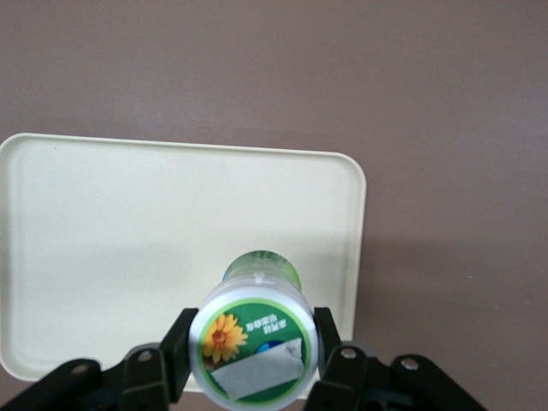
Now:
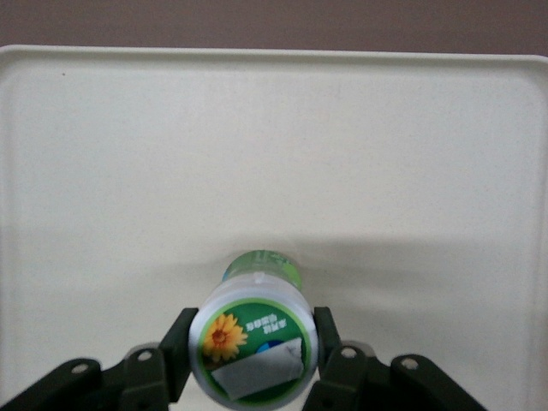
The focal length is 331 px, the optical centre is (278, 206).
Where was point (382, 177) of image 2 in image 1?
[247, 219]
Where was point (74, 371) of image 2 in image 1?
on the gripper
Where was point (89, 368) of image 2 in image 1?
on the gripper
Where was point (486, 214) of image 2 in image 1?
[312, 244]
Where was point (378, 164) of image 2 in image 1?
[244, 211]
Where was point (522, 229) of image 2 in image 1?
[334, 254]
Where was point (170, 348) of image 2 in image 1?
on the gripper
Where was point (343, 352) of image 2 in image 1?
on the gripper
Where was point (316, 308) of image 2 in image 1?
on the gripper
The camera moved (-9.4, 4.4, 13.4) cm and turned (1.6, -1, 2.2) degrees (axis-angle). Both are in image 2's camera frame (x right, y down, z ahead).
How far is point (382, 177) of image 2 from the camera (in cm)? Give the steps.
Match in image 1: (247, 219)
Lens distortion: small
Corrected for the turn = (247, 219) rotated by (-1.6, 1, -2.2) degrees = (253, 229)
Shift in x = 253 - 382 = -129 px
Pixels from centre = 253 - 278 = -25 px
Depth = (focal length * move right - pixels from centre * move ahead) / shift = (331 * (-9.4) - (-25) * 13.4) / (-129) = (-3111.4 - (-335)) / (-129) = -2776.4 / (-129) = 21.5 cm
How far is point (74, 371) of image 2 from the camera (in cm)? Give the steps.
Match in image 1: it moves with the camera, so can't triangulate
Depth ≈ 9.7 cm
